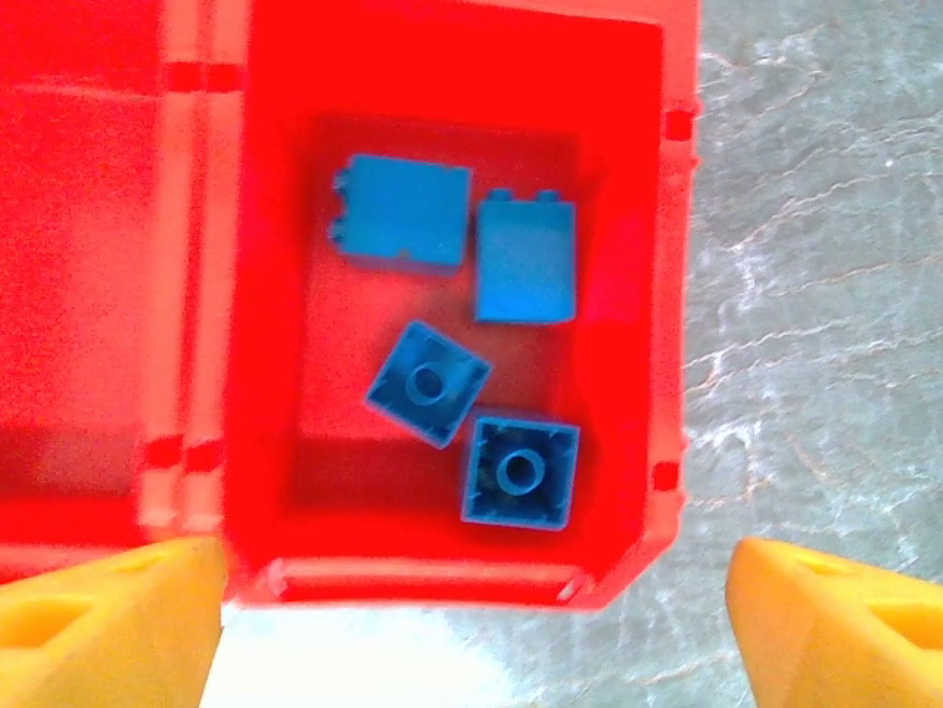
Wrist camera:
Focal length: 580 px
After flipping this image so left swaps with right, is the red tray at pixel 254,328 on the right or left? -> right
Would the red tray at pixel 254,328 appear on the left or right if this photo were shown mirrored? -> right
